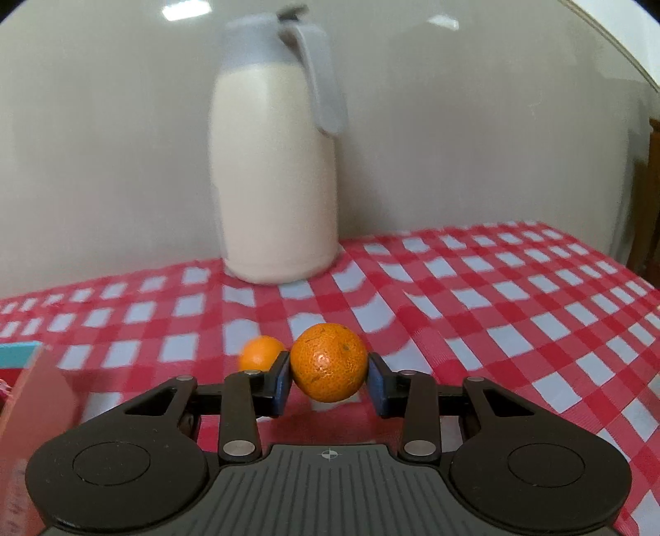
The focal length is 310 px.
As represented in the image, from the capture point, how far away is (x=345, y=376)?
0.402 feet

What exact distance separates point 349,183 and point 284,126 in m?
0.187

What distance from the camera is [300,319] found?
0.255 metres

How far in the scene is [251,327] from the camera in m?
0.247

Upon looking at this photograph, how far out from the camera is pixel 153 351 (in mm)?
219

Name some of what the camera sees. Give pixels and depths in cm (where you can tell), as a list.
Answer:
- cream thermos jug [274, 165]: 24.7 cm
- red-and-white checked tablecloth [516, 313]: 24.6 cm
- larger mandarin [329, 362]: 12.3 cm
- teal-and-pink box [25, 371]
- smaller mandarin [261, 353]: 18.2 cm

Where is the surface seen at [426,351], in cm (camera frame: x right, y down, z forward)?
(6.5, 4.5, 19.7)

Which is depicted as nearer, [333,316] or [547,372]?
[547,372]

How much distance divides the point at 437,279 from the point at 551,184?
1.441 feet

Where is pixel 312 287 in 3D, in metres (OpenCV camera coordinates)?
(-0.017, 0.002, 0.300)

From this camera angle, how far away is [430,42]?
0.327m

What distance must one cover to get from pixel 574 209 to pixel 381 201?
50.9cm

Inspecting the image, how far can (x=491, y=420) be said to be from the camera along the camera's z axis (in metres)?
0.068

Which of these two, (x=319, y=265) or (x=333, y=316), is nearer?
(x=333, y=316)

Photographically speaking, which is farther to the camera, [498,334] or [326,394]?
[498,334]

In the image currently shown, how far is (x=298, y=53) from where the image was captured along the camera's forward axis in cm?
21.0

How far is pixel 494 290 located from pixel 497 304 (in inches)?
0.99

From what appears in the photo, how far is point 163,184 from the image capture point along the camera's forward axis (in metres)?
0.347
